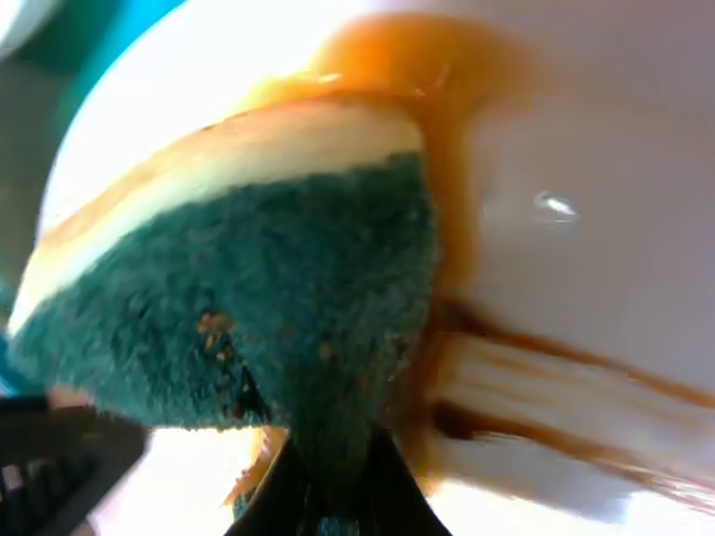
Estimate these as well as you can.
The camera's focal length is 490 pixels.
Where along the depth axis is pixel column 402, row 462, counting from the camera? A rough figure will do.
7 cm
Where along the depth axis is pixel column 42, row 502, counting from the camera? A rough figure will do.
11 cm
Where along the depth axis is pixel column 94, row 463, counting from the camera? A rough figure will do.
12 cm
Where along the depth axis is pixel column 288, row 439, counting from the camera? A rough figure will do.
8 cm
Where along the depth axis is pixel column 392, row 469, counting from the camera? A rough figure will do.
7 cm
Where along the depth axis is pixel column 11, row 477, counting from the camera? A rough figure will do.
12 cm
